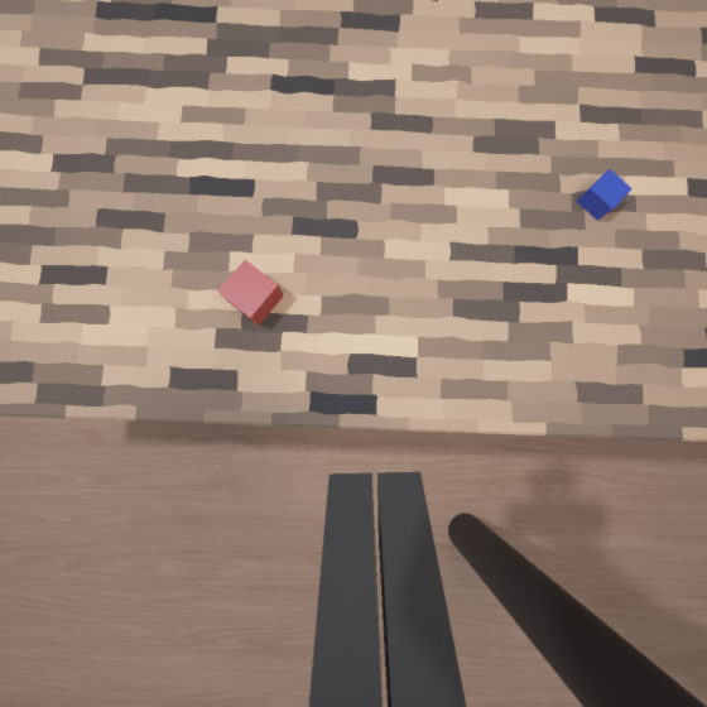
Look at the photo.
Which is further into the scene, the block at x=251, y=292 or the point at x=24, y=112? the point at x=24, y=112
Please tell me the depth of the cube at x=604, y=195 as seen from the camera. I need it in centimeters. about 36.9 cm
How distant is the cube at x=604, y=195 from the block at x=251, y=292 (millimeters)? about 298 mm
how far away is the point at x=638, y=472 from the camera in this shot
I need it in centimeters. about 117.2 cm
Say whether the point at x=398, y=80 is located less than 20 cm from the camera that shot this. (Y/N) N
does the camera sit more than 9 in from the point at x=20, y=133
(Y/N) Y
